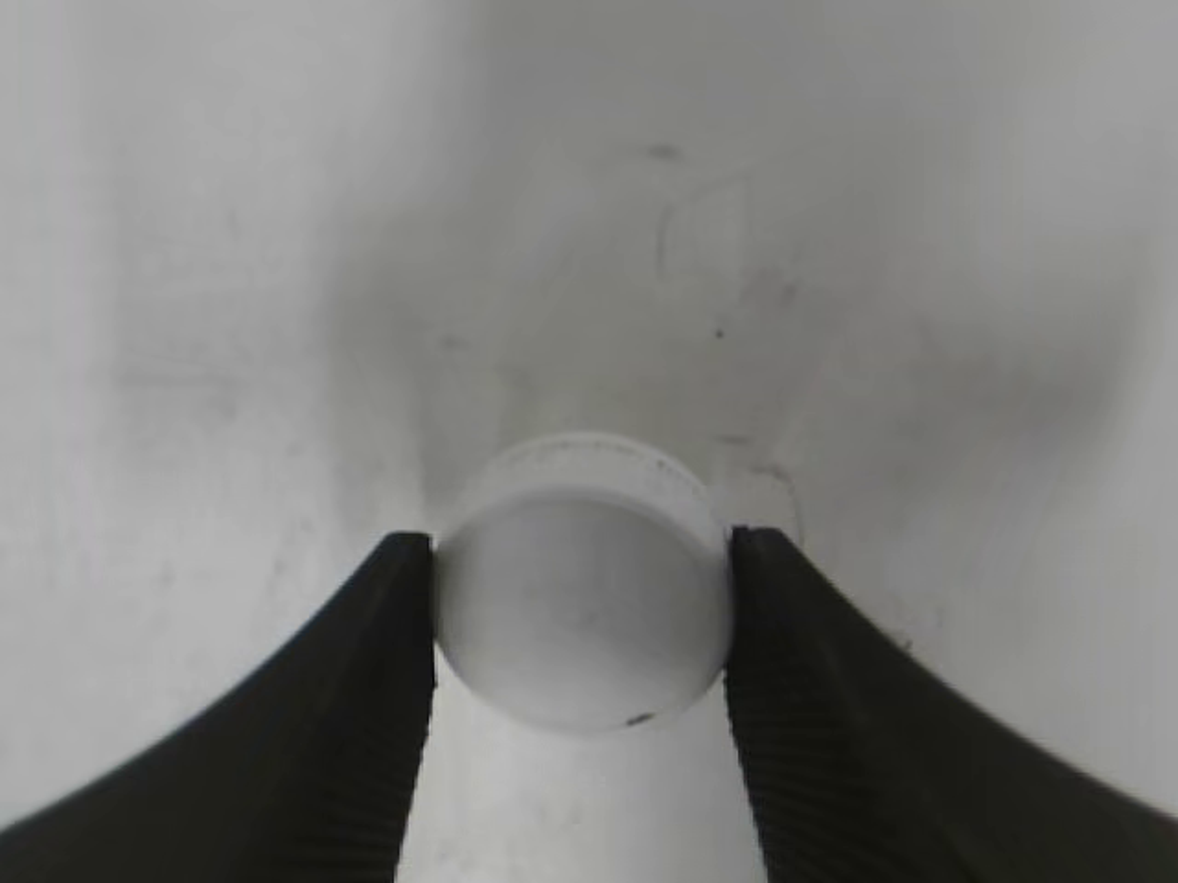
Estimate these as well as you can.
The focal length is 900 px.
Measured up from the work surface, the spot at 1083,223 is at 0.0 in.
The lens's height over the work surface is 4.7 in.
